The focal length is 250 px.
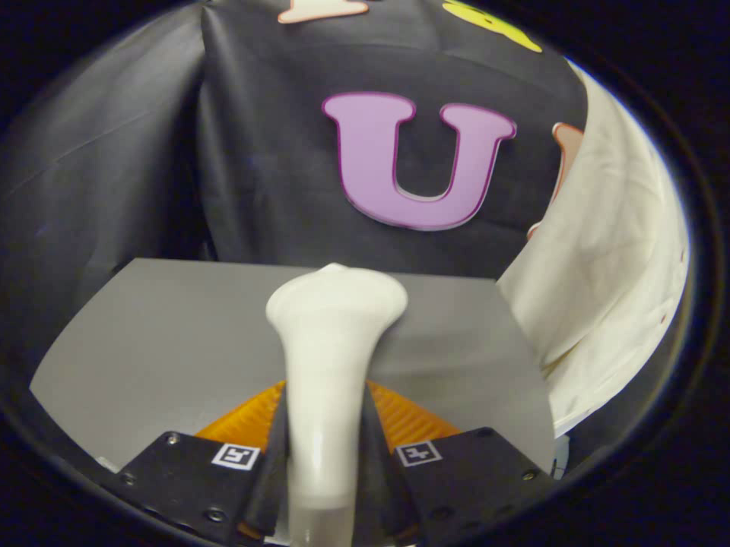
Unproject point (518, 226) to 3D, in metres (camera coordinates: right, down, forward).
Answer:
(0.343, -0.121, 0.466)

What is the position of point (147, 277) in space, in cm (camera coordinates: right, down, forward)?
(-28.5, 0.3, 23.7)

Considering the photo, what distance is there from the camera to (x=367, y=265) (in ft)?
1.880

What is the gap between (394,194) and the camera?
0.466 metres

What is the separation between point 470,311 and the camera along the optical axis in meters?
0.250

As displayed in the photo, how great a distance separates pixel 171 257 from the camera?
41.0 centimetres

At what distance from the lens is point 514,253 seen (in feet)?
1.680

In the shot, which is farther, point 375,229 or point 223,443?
point 375,229

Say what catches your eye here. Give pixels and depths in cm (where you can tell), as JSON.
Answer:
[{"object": "grey table", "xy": [159, 334], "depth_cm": 16.9}, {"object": "white garment steamer", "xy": [330, 357]}]

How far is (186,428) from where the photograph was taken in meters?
0.105

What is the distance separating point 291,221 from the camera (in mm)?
504

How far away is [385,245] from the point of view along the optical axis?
1.780 ft

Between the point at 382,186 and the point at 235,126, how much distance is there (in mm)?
326

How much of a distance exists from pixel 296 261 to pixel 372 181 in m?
0.274

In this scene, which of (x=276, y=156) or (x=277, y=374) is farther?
(x=276, y=156)

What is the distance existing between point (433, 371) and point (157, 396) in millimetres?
224

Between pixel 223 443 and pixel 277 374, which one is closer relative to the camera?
pixel 223 443

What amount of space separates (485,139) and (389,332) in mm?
420
